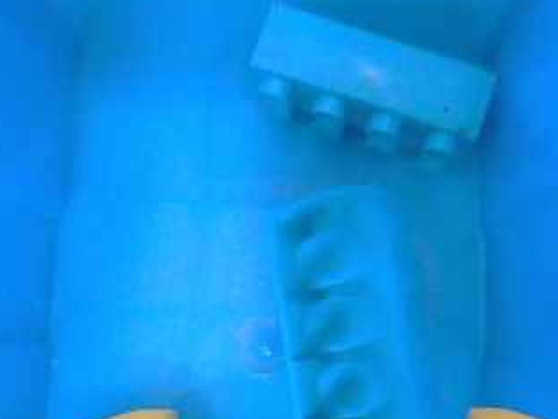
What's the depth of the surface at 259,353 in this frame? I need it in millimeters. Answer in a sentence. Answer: The distance between the lens and the surface at 259,353 is 206 mm.
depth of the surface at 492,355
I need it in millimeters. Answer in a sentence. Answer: Seen from the camera, the surface at 492,355 lies at a depth of 188 mm.
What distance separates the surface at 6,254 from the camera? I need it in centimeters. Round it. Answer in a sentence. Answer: From the viewpoint of this photo, the surface at 6,254 is 18 cm away.
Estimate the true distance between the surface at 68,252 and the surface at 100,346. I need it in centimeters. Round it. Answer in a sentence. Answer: The distance of the surface at 68,252 from the surface at 100,346 is about 3 cm.
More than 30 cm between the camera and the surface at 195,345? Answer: No
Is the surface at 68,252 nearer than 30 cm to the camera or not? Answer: Yes
